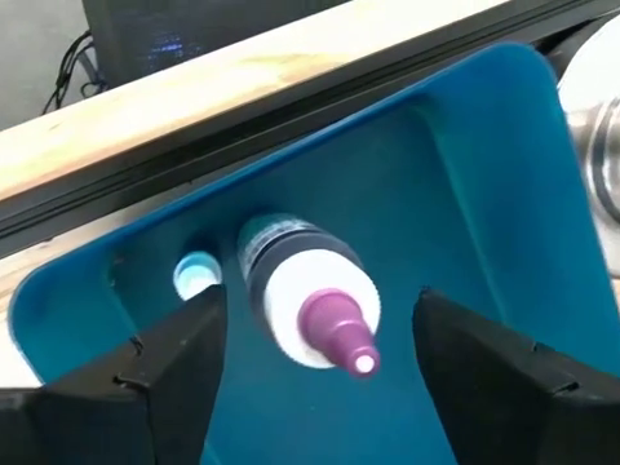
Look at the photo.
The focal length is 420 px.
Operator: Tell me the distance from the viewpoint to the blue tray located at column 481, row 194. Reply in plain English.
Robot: The blue tray located at column 481, row 194 is at a depth of 19.8 cm.
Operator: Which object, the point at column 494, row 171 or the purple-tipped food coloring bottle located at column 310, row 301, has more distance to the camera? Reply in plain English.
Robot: In this photo, of the point at column 494, row 171 and the purple-tipped food coloring bottle located at column 310, row 301, the more distant one is the point at column 494, row 171.
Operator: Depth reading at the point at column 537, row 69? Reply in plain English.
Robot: The point at column 537, row 69 is at a depth of 14.3 cm.
